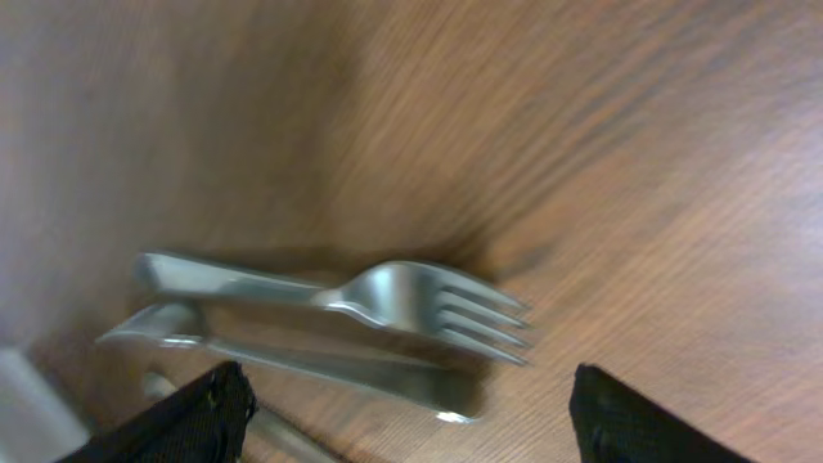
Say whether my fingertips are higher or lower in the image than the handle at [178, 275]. lower
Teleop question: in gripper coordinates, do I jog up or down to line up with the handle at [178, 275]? down
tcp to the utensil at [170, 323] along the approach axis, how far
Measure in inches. roughly 3.0 in
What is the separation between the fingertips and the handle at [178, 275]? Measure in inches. roughly 5.8 in
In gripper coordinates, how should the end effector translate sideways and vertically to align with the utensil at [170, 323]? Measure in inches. left: 4.2 in / down: 1.7 in
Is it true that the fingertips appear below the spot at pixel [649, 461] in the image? no
